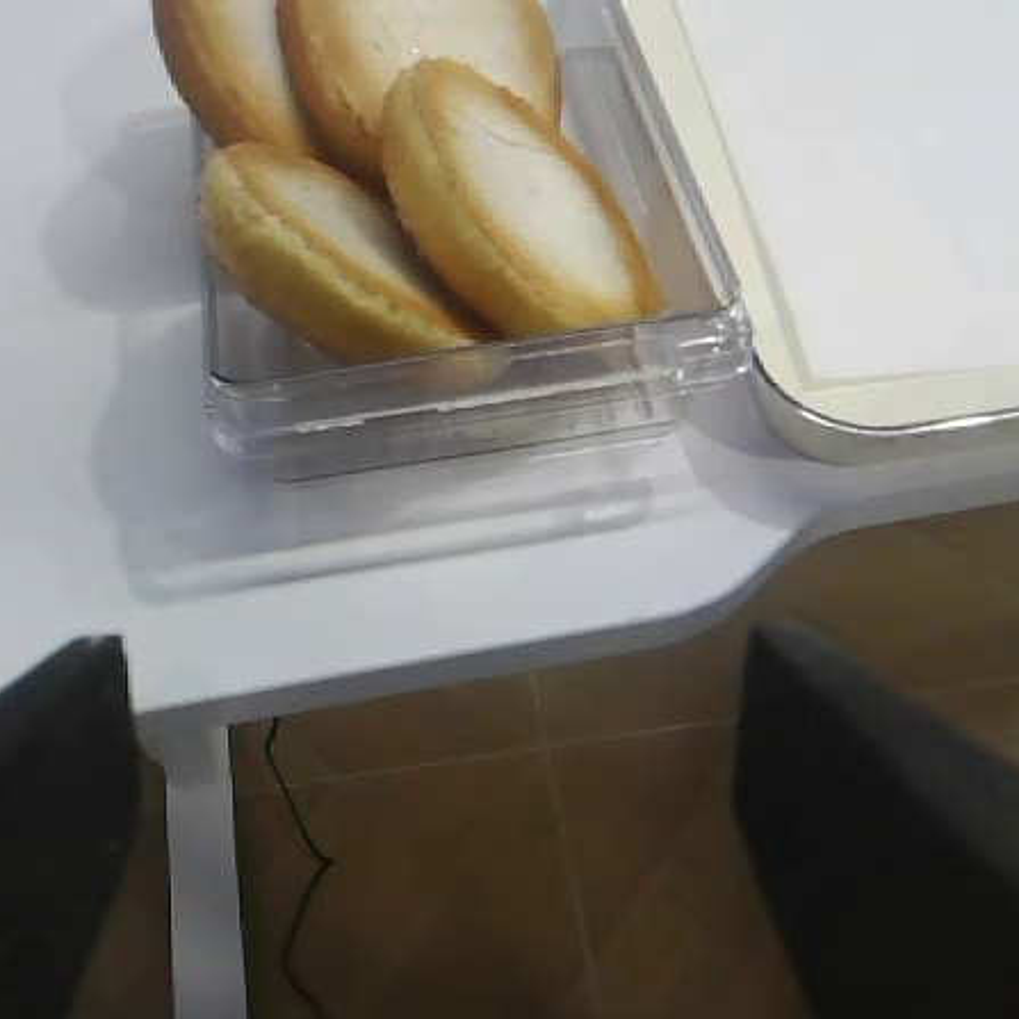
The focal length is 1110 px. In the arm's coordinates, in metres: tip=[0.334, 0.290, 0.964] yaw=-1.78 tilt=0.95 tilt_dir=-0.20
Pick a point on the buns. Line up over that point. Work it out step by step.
Buns: at (431, 194)
Going straight down, the gripper lands at: (435, 986)
Offset right in the picture ~ 0.002 m
Offset up in the picture ~ 0.172 m
Picture right, in the arm's axes = (cos(yaw), sin(yaw)) = (cos(-1.78), sin(-1.78)) = (-0.208, -0.978)
Picture up, in the arm's axes = (-sin(yaw), cos(yaw)) = (0.978, -0.208)
Move = offset right * picture right + offset up * picture up = 0.002 * (-0.208, -0.978) + 0.172 * (0.978, -0.208) = (0.168, -0.038) m
Target = tip + move = (0.334, 0.290) + (0.168, -0.038) = (0.502, 0.252) m
Distance to move = sqrt(0.168**2 + (-0.038)**2) = 0.172 m
Lined up before the move (within 0.02 m)? 0.172 >= 0.02, so no
